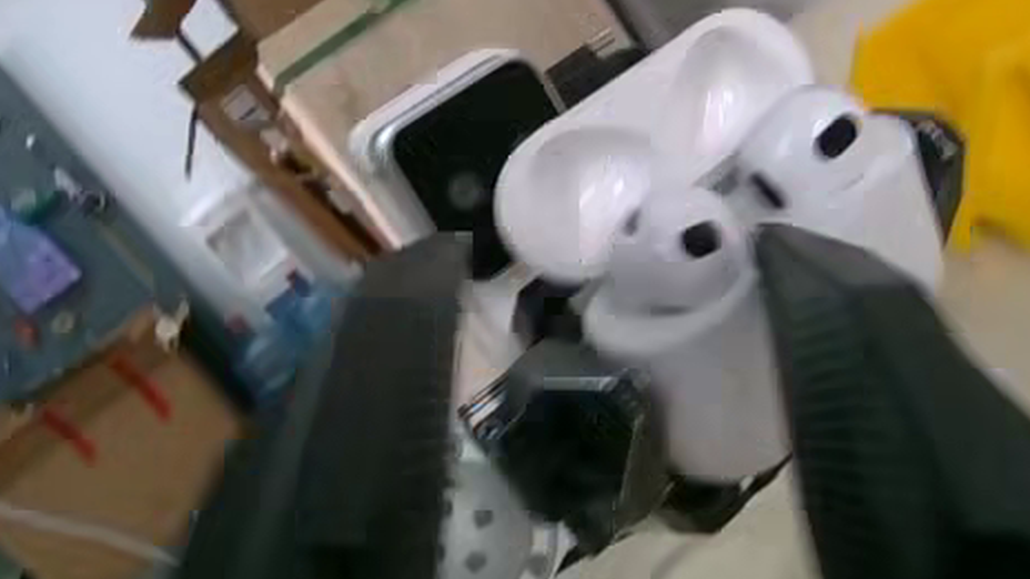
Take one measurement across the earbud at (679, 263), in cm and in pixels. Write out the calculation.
Physical size ≈ 1.7 cm
Endpoints: (679, 189), (679, 311)
Size in the image = 311 - 189 = 122 px
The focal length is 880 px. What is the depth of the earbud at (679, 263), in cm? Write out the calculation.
Distance from the camera = focal length * physical size / size in the image = 880 * 1.7 / 122 = 12.3 cm
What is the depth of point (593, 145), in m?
0.14
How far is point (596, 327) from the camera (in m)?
0.14
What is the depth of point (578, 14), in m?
1.12
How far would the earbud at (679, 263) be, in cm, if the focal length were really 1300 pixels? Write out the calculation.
Distance from the camera = focal length * physical size / size in the image = 1300 * 1.7 / 122 = 18.1 cm
